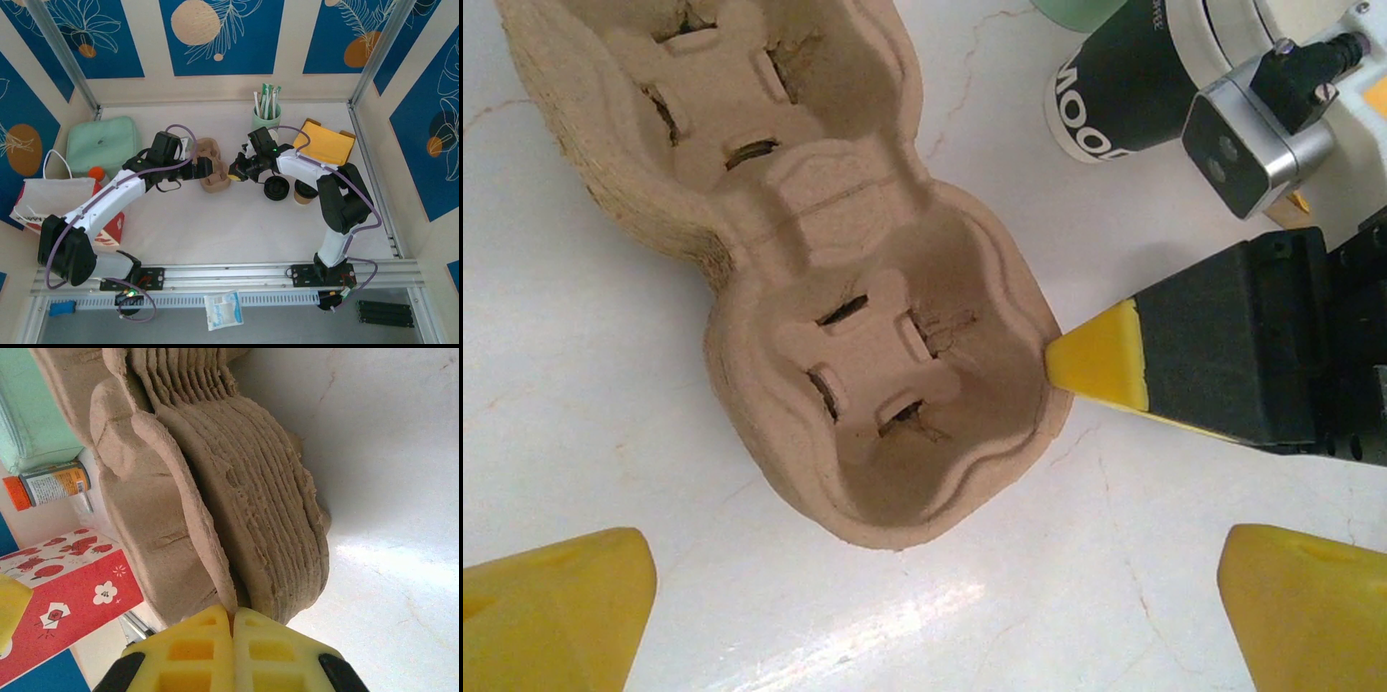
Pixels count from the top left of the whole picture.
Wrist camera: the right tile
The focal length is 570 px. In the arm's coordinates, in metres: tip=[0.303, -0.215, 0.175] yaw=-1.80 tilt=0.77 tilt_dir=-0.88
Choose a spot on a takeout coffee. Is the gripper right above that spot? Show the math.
Takeout coffee: at (1110, 90)
Going straight down, the gripper lands at: (802, 505)
Error right in the picture ~ 0.162 m
Error up in the picture ~ 0.187 m
Picture right, in the arm's axes = (cos(yaw), sin(yaw)) = (cos(-1.80), sin(-1.80)) = (-0.227, -0.974)
Picture up, in the arm's axes = (-sin(yaw), cos(yaw)) = (0.974, -0.227)
Move = error right * picture right + error up * picture up = 0.162 * (-0.227, -0.974) + 0.187 * (0.974, -0.227) = (0.145, -0.200) m
Target = tip + move = (0.303, -0.215) + (0.145, -0.200) = (0.448, -0.415) m
Distance to move = sqrt(0.145**2 + (-0.200)**2) = 0.247 m
Lined up (within 0.02 m)? 0.247 >= 0.02, so no
